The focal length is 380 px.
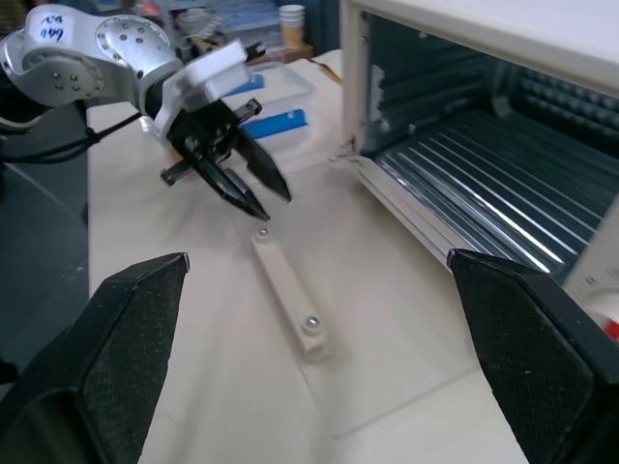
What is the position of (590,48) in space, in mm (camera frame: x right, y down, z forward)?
(118, -75, 156)

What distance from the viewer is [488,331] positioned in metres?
0.084

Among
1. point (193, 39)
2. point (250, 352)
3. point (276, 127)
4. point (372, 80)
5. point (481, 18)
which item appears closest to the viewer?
point (481, 18)

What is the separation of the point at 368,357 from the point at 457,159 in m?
0.218

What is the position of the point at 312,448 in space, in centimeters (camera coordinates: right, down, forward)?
(0.5, 12.9, 22.4)

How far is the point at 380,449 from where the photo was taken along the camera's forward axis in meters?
0.220

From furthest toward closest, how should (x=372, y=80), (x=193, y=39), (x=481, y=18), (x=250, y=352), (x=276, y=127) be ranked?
(x=193, y=39) → (x=276, y=127) → (x=372, y=80) → (x=250, y=352) → (x=481, y=18)

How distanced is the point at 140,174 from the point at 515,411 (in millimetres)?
473

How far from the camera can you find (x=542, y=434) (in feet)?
0.216

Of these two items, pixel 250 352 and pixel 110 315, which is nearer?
pixel 110 315

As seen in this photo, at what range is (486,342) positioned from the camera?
0.084m

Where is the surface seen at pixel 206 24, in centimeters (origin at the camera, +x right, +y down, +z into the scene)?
(-32.3, -68.3, 126.5)

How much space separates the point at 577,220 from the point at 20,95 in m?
0.470

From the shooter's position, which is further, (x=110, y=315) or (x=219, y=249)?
(x=219, y=249)

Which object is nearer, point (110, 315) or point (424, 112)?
point (110, 315)

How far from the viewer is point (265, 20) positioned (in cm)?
103.2

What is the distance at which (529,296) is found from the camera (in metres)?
0.070

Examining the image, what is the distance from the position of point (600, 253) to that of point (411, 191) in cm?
17.9

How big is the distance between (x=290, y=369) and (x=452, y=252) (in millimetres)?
191

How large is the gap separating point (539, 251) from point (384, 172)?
0.490ft

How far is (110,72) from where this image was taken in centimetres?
31.2

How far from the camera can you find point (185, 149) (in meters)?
0.318

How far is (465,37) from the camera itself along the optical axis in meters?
0.215
